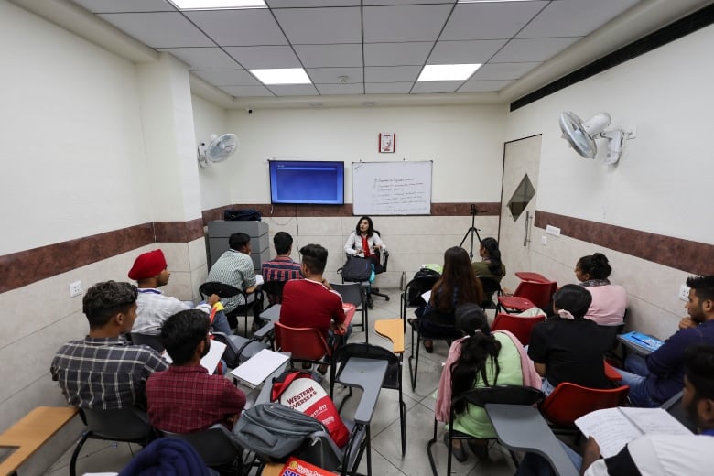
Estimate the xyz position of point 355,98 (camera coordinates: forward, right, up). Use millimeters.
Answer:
(4297, -19, 1979)

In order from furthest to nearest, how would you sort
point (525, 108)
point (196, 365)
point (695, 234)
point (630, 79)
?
point (525, 108), point (630, 79), point (695, 234), point (196, 365)

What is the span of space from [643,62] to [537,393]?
2.69m

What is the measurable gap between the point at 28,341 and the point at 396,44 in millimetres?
3463

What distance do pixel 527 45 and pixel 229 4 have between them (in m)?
2.52

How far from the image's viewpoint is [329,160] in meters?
4.82

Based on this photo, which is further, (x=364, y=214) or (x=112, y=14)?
(x=364, y=214)

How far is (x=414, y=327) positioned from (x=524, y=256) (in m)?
2.34

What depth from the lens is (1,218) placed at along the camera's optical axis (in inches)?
69.4

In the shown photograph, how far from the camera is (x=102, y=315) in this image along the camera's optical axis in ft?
4.89

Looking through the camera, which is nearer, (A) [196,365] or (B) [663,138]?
(A) [196,365]

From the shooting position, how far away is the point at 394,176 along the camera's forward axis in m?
4.81

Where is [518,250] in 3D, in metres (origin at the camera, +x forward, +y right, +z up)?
(4.34, 2.31, -0.18)

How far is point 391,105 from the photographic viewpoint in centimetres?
464

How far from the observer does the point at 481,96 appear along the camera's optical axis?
430 cm

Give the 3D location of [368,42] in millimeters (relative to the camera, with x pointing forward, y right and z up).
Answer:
(2660, 100, 1715)

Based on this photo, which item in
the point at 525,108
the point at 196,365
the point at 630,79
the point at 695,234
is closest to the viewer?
the point at 196,365

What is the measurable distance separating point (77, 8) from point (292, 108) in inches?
112

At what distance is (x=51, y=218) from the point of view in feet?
6.79

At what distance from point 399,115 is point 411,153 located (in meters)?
0.60

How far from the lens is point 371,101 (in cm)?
438

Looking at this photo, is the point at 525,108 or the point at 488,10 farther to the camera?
the point at 525,108

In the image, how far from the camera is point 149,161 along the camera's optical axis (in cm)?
303
